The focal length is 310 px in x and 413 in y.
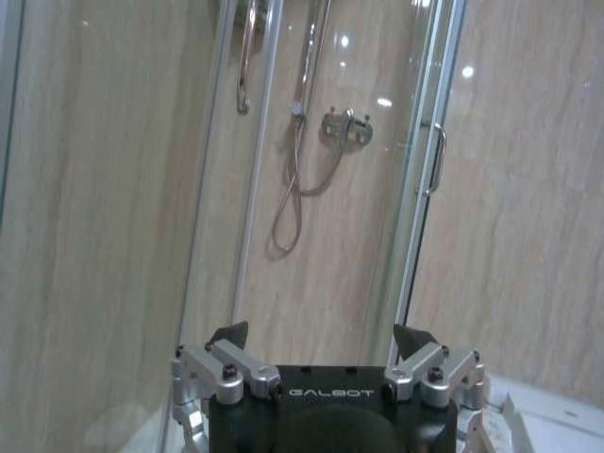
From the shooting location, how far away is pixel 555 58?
123.9cm

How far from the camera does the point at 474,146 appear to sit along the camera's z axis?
127.3 cm

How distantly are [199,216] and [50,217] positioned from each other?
0.955 ft

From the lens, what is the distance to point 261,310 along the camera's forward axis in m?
1.357

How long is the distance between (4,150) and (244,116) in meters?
0.419

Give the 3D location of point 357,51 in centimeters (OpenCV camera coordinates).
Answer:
(20.9, -56.4, 130.0)

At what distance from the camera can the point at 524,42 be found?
1.244m

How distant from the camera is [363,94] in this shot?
130.4cm

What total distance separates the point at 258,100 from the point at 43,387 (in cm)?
60.3

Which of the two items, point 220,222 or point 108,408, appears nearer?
point 108,408

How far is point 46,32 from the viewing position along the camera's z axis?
553 mm

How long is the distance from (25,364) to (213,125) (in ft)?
1.674

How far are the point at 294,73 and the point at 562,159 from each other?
1128 mm

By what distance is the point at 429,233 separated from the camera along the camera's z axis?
4.239 feet

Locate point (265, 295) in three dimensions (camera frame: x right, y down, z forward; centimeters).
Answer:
(-18.5, 22.1, 135.4)

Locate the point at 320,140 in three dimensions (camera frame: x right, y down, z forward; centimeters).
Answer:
(5.4, -28.5, 131.7)

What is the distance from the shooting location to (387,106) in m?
1.301

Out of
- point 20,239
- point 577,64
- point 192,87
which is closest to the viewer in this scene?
point 20,239

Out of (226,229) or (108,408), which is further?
(226,229)

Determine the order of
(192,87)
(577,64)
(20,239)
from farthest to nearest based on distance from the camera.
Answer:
(577,64)
(192,87)
(20,239)

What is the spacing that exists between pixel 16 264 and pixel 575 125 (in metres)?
1.794

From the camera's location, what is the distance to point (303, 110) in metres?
1.279
